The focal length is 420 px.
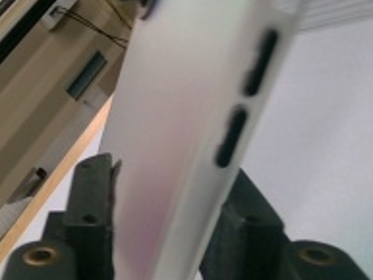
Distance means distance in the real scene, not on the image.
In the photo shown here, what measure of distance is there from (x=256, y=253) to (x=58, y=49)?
155.3 centimetres

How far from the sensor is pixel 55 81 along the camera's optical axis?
1508 mm

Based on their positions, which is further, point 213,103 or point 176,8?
point 176,8

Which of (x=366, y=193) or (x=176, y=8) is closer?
(x=176, y=8)

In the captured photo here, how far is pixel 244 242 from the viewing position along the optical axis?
0.08 meters

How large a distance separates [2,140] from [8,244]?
3.366ft

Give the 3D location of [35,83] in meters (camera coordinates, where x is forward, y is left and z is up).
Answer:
(1.459, 0.544, 0.204)

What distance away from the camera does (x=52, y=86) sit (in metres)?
1.50

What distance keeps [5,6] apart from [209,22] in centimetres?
173.7

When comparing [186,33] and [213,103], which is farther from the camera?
[186,33]

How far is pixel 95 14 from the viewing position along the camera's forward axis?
5.272 ft

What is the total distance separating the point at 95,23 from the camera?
1608 mm

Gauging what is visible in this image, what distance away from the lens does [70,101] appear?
5.102 feet

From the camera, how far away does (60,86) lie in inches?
60.03

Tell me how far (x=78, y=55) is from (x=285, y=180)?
143.7 centimetres

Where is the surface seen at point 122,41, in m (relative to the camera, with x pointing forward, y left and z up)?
(1.681, 0.259, 0.393)

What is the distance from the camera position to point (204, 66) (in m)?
0.09

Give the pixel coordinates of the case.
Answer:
(184, 128)
